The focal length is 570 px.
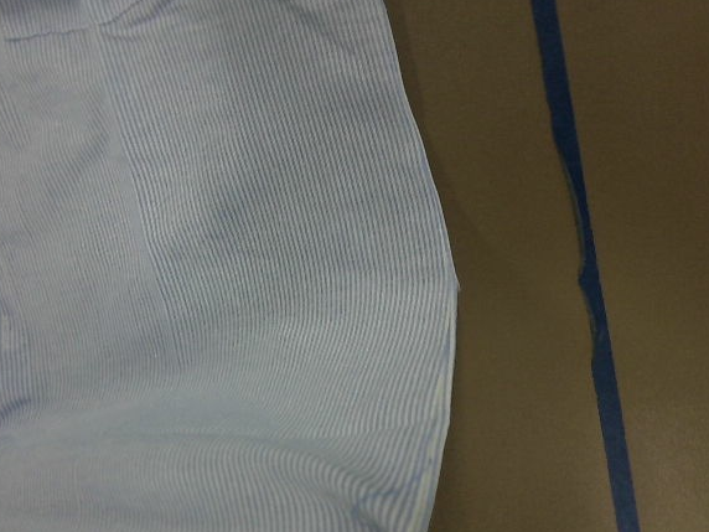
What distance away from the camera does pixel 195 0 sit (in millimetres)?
279

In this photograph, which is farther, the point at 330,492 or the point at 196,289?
the point at 196,289

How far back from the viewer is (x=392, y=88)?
261 mm

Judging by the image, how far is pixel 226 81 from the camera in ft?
0.919

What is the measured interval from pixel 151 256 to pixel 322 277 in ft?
0.303

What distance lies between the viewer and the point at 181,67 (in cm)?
28.5

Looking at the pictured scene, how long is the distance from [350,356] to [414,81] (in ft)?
0.439

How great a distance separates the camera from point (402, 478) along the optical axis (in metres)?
0.203

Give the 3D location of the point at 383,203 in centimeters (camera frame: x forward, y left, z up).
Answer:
(27.0, -1.4, 2.9)

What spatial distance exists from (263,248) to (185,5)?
124 millimetres

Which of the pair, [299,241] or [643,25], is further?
[299,241]

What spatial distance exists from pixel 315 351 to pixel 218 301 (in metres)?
0.057

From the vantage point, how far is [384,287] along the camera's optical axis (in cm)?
27.9

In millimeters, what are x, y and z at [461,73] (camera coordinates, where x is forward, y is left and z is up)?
(256, -48, 86)

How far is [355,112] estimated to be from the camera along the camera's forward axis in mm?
267

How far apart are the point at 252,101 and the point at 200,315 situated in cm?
11.3

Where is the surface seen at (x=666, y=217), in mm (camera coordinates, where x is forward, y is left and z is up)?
(245, -134, 21)

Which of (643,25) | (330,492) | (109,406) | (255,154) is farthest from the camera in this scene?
(109,406)

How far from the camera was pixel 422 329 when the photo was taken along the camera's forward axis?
0.276m

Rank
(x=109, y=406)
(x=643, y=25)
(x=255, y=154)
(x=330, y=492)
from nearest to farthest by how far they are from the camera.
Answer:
(x=330, y=492)
(x=643, y=25)
(x=255, y=154)
(x=109, y=406)

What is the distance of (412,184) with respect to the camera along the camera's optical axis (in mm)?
266

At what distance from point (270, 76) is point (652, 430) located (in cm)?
24.3

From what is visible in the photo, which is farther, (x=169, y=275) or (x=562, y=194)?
(x=169, y=275)
